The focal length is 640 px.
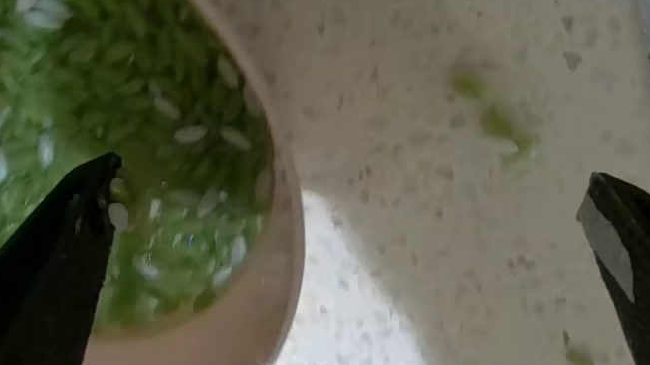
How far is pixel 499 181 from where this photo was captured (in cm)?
16.4

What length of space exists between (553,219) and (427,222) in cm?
3.1

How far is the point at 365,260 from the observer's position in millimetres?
178

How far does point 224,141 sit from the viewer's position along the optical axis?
0.15 m

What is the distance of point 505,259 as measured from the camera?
168 mm

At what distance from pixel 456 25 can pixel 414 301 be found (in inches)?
2.95

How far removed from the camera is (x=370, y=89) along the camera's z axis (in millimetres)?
161

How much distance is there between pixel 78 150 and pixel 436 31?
91 millimetres

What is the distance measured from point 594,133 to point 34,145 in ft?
0.44

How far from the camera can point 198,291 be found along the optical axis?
0.16 meters

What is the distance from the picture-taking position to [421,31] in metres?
0.15

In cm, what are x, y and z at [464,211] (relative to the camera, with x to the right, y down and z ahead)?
(3.6, 0.8, 16.9)

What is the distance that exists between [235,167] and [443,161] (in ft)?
0.17

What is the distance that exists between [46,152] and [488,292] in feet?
0.39

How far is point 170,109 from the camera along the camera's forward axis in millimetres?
153

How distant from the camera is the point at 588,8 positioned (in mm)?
146

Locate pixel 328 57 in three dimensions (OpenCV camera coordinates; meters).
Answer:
(0.001, -0.031, 0.159)

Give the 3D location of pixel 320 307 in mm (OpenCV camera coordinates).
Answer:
(-2, 36, 184)
